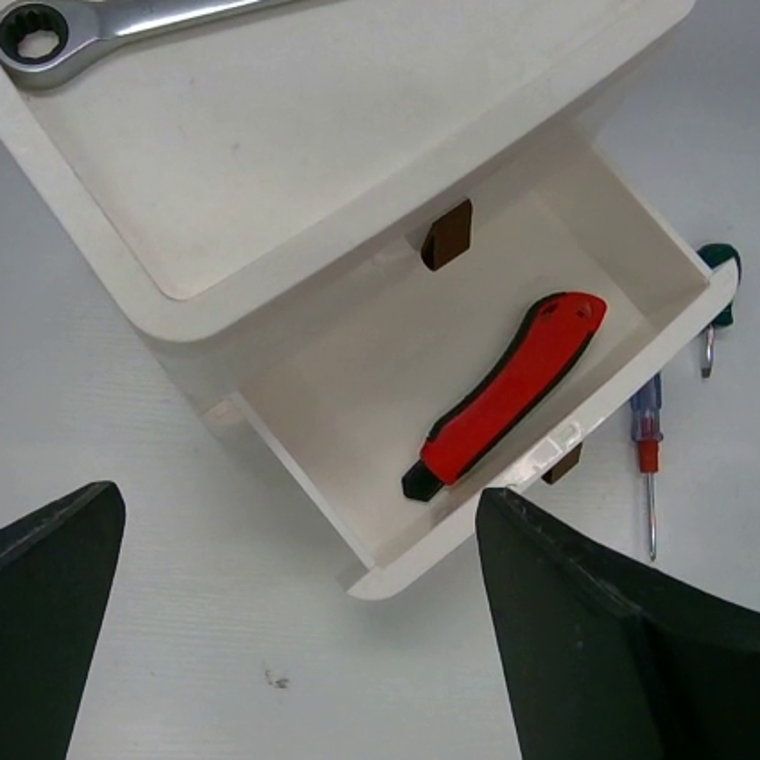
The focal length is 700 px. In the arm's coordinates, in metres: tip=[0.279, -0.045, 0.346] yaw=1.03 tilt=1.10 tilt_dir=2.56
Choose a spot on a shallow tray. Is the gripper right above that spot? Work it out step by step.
Shallow tray: at (296, 140)
Where the gripper would land: (281, 551)
Offset right in the picture ≈ 0.001 m
Offset up in the picture ≈ 0.148 m
Picture right, in the arm's axes = (cos(yaw), sin(yaw)) = (cos(1.03), sin(1.03)) = (0.515, 0.857)
Picture up, in the arm's axes = (-sin(yaw), cos(yaw)) = (-0.857, 0.515)
Move = offset right × picture right + offset up × picture up = 0.001 × (0.515, 0.857) + 0.148 × (-0.857, 0.515) = (-0.126, 0.077) m
New position = tip + move = (0.279, -0.045) + (-0.126, 0.077) = (0.153, 0.032) m
Length of the move = √((-0.126)² + 0.077²) = 0.148 m
Lined up (within 0.02 m)? 0.148 ≥ 0.02, so no
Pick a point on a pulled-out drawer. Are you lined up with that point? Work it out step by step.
Pulled-out drawer: at (350, 364)
Where the gripper would land: (281, 551)
Offset right in the picture ≈ 0.039 m
Offset up in the picture ≈ 0.105 m
Picture right, in the arm's axes = (cos(yaw), sin(yaw)) = (cos(1.03), sin(1.03)) = (0.515, 0.857)
Picture up, in the arm's axes = (-sin(yaw), cos(yaw)) = (-0.857, 0.515)
Move = offset right × picture right + offset up × picture up = 0.039 × (0.515, 0.857) + 0.105 × (-0.857, 0.515) = (-0.070, 0.087) m
New position = tip + move = (0.279, -0.045) + (-0.070, 0.087) = (0.209, 0.042) m
Length of the move = √((-0.070)² + 0.087²) = 0.112 m
Lined up (within 0.02 m)? 0.112 ≥ 0.02, so no
